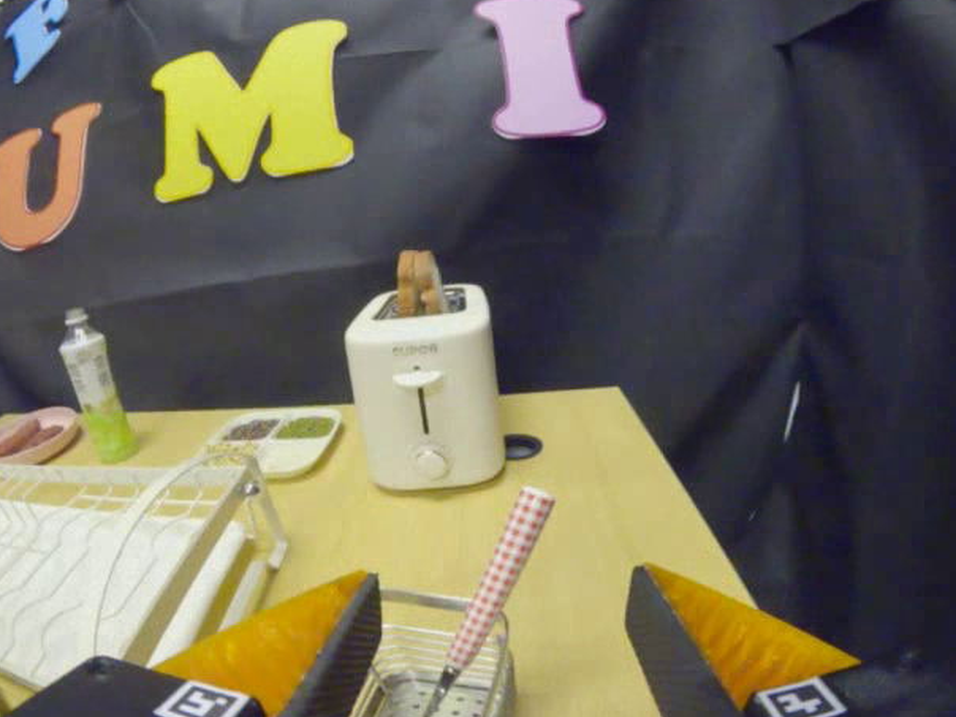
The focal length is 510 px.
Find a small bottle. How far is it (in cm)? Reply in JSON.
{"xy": [83, 350], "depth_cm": 42.4}
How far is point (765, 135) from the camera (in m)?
0.597
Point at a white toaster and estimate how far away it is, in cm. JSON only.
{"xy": [420, 358], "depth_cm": 37.7}
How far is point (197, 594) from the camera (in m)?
0.261
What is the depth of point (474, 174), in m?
0.623
